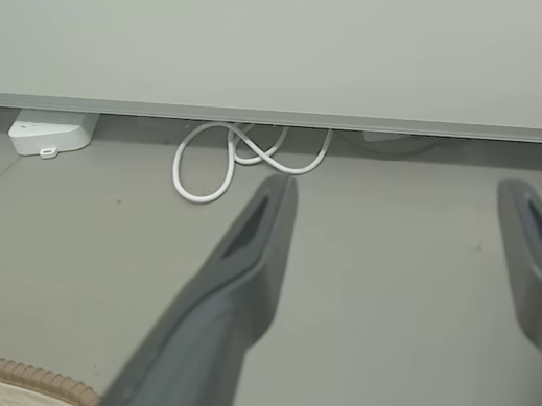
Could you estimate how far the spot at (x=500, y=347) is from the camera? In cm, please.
45.3 centimeters
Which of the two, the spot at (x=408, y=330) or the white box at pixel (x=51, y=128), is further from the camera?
the white box at pixel (x=51, y=128)
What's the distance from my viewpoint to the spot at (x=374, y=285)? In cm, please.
52.7 centimeters
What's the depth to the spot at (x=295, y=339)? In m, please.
0.500 meters
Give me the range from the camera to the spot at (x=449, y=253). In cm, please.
53.9 centimeters
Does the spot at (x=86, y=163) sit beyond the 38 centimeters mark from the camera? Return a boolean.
true
